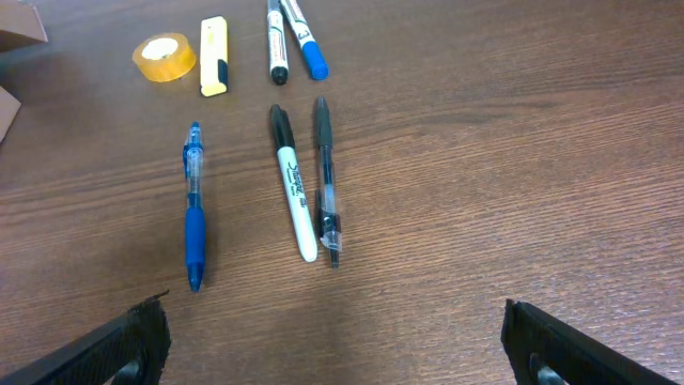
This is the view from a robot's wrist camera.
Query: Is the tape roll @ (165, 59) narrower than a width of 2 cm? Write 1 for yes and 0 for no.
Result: 0
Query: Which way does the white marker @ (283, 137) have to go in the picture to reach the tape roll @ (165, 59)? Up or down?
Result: up
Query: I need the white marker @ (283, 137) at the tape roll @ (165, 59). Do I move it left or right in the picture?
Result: left
